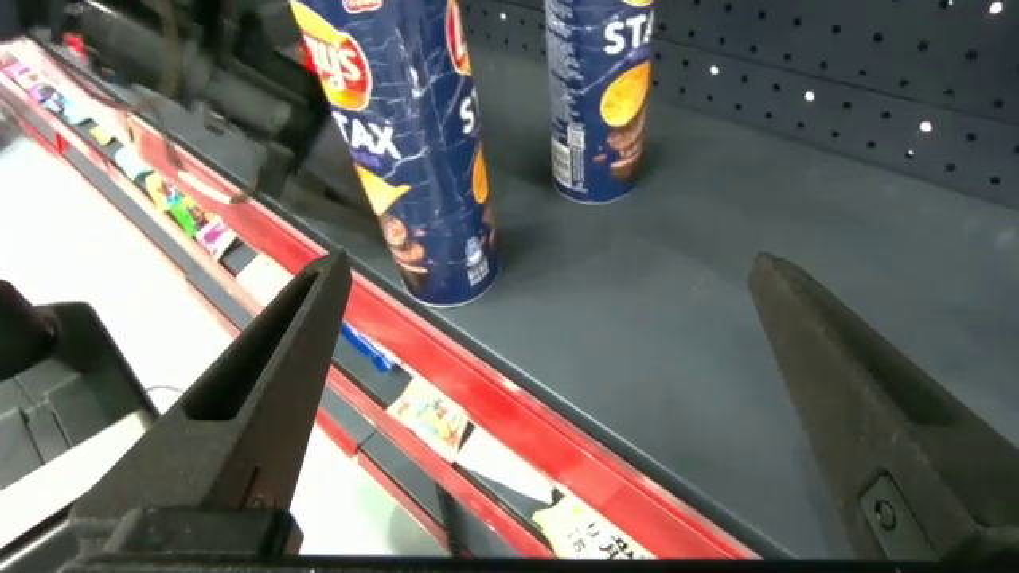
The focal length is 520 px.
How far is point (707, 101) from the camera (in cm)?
42.5
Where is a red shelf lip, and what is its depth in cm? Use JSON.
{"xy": [677, 534], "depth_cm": 24.0}
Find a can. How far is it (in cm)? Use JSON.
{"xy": [387, 45], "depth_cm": 19.8}
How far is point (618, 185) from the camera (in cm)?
36.5
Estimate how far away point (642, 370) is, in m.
0.28
